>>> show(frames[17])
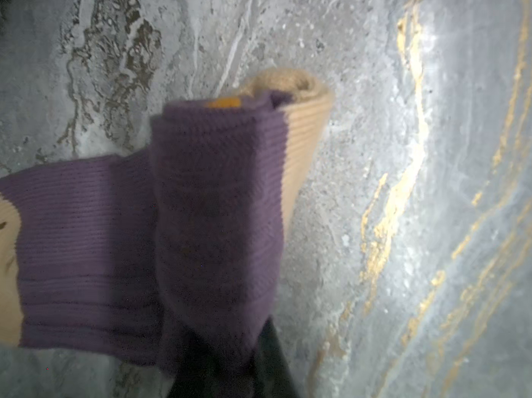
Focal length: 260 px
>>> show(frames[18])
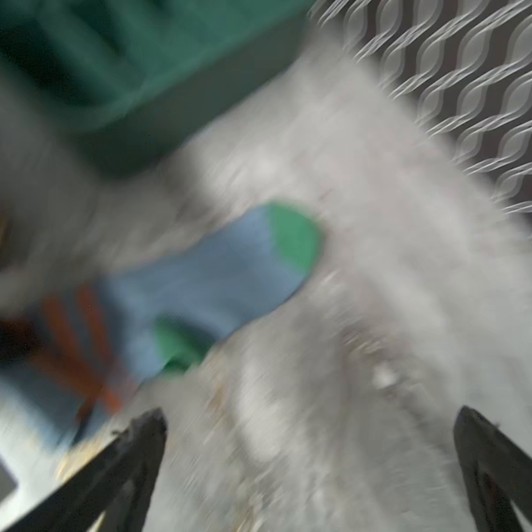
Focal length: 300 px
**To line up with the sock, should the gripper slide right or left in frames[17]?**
left

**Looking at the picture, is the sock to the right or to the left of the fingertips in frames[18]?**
left

